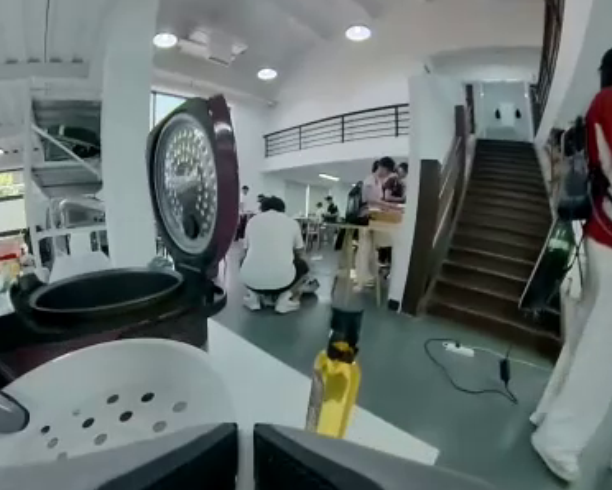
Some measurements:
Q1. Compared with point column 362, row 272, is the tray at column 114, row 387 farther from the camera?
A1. no

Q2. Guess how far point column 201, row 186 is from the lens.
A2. about 0.36m

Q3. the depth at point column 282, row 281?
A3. about 1.82m

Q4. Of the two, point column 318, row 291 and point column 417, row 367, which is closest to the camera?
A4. point column 417, row 367

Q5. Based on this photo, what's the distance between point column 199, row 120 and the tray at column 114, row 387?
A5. about 0.33m

